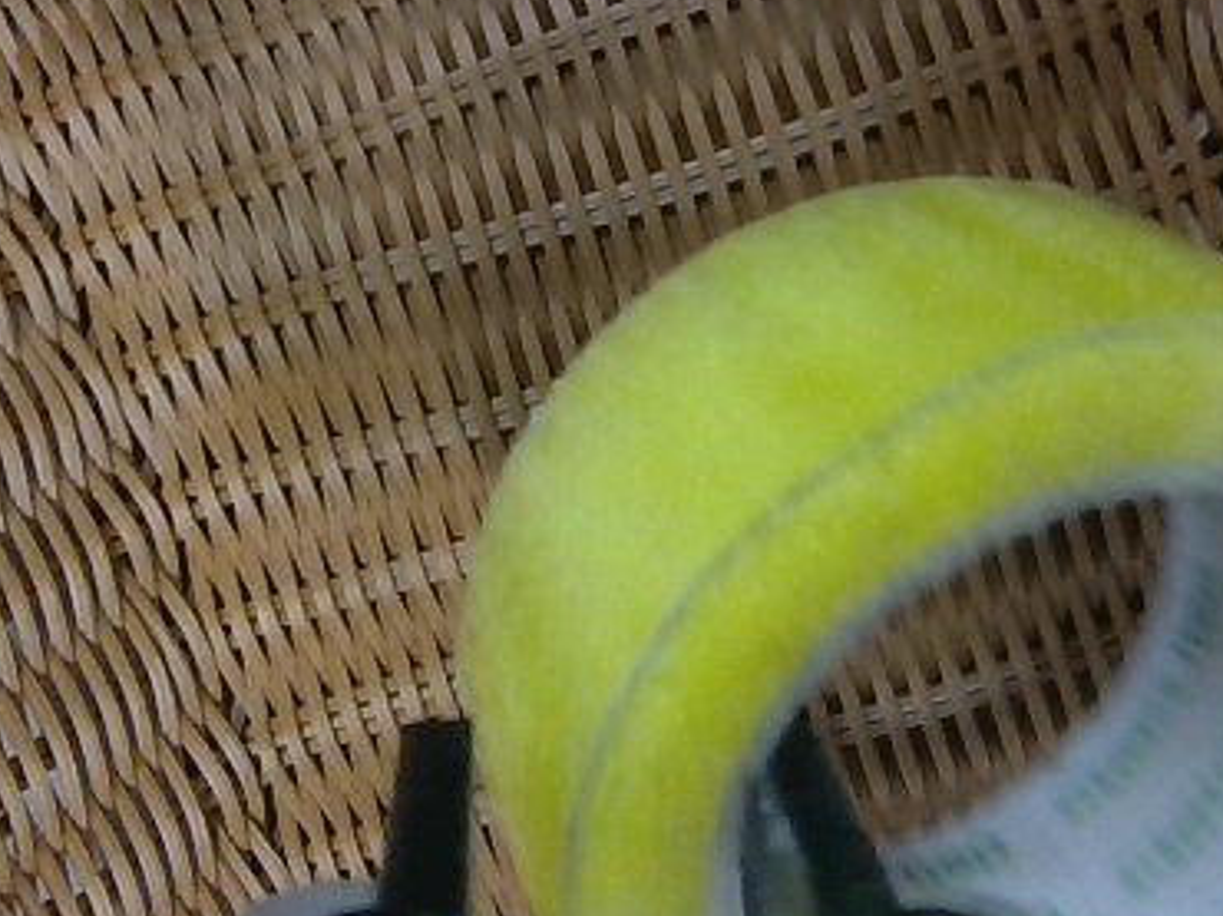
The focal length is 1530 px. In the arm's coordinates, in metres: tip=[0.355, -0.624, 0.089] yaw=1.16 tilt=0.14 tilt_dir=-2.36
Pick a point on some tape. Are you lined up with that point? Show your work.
Tape: pixel (884, 381)
Spot straight below the gripper: (603, 820)
Offset right in the image ≈ 0.029 m
Offset up in the image ≈ 0.045 m
Image right, in the arm's axes = (cos(yaw), sin(yaw)) = (cos(1.16), sin(1.16)) = (0.399, 0.917)
Image up, in the arm's axes = (-sin(yaw), cos(yaw)) = (-0.917, 0.399)
Move = offset right * image right + offset up * image up = 0.029 * (0.399, 0.917) + 0.045 * (-0.917, 0.399) = (-0.030, 0.045) m
New position = tip + move = (0.355, -0.624) + (-0.030, 0.045) = (0.325, -0.579) m
Length of the move = sqrt((-0.030)^2 + 0.045^2) = 0.054 m
Lined up (within 0.02 m)? 0.054 >= 0.02, so no
